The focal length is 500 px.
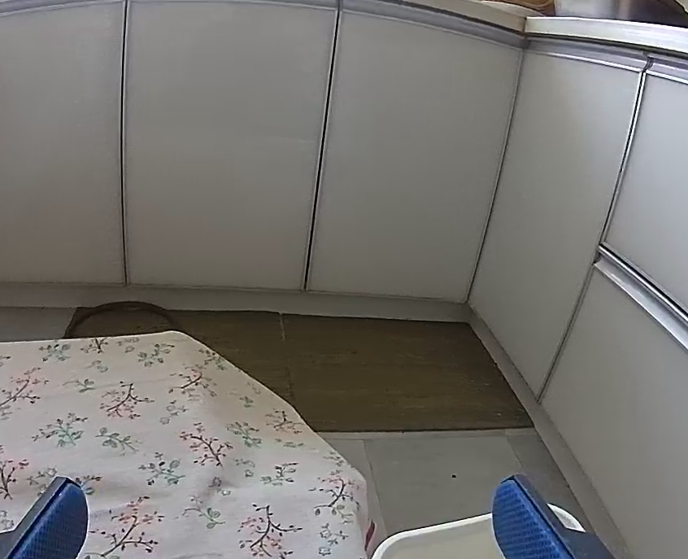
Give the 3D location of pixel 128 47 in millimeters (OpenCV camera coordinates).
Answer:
(-393, -456, 821)

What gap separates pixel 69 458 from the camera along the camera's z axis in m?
0.38

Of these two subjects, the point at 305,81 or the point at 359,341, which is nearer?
the point at 305,81

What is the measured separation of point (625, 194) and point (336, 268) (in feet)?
2.10

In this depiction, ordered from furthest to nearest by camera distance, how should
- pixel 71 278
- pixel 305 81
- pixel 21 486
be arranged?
pixel 71 278 → pixel 305 81 → pixel 21 486

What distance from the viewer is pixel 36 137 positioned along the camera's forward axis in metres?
0.85

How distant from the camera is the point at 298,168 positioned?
1.00m

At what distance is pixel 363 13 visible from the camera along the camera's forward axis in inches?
34.56

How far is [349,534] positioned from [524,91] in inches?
36.68

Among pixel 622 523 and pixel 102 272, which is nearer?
pixel 622 523

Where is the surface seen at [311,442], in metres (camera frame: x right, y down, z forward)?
(-0.034, 0.181, 0.540)

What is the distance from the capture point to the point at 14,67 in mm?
780

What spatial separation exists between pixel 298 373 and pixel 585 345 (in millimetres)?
556

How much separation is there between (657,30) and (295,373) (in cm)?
89.8

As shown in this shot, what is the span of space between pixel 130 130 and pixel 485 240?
80.6 centimetres

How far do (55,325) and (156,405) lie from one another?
27.87 inches

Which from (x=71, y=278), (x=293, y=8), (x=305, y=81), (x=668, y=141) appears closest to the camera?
(x=668, y=141)

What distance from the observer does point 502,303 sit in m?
1.06

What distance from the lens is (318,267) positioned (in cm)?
111.1

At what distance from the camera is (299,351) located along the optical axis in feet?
3.48

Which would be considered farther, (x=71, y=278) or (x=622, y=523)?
(x=71, y=278)

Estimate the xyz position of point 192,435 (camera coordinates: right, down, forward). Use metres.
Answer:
(-0.143, 0.146, 0.442)

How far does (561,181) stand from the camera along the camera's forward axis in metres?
0.85
